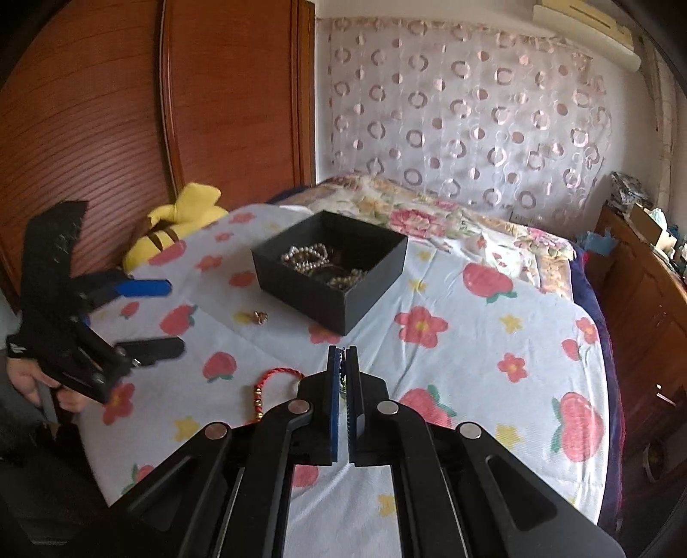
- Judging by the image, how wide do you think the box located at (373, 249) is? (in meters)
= 0.140
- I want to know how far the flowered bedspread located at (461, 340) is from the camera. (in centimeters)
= 24.7
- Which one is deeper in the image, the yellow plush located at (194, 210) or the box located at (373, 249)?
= yellow plush
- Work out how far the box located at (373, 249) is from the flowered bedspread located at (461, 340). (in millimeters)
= 151
